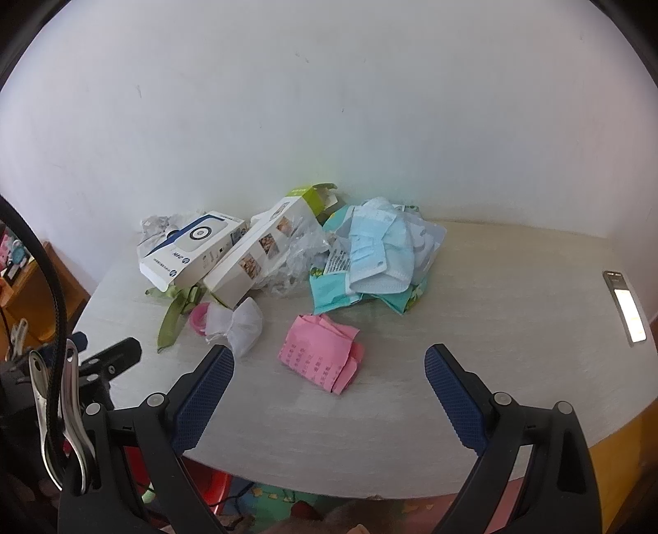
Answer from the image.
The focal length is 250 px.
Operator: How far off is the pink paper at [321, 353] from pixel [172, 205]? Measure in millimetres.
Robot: 450
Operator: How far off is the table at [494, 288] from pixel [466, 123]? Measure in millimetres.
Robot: 261
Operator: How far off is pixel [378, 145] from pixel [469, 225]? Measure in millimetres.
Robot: 231
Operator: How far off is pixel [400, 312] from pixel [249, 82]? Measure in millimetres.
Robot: 402
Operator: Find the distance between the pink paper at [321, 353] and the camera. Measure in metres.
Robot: 0.281
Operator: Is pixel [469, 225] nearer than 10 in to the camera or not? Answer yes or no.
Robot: No
